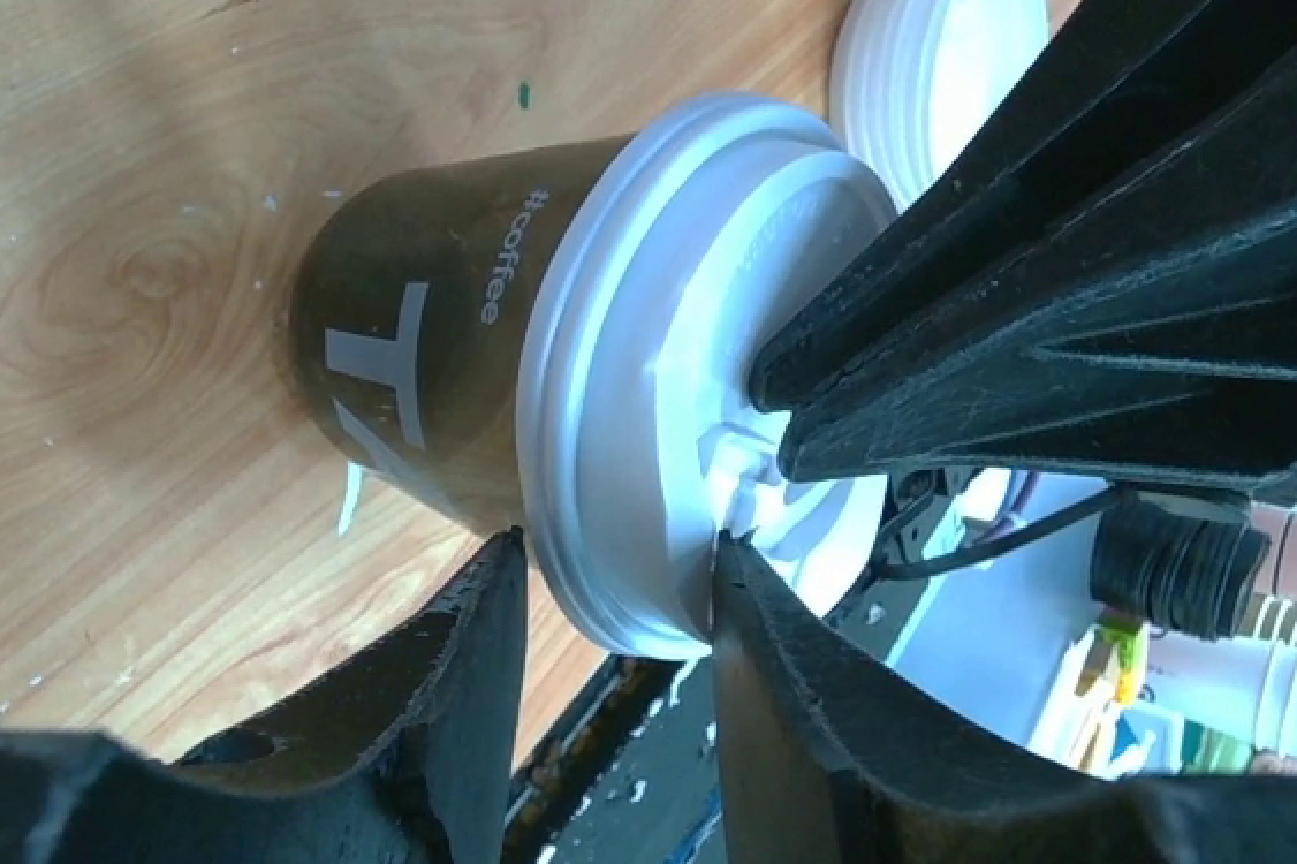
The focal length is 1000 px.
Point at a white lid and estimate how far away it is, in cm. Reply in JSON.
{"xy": [733, 208], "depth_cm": 13.2}
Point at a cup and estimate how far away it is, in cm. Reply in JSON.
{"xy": [544, 291], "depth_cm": 12.8}
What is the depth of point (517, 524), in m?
0.16
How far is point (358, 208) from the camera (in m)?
0.20
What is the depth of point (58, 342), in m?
0.17
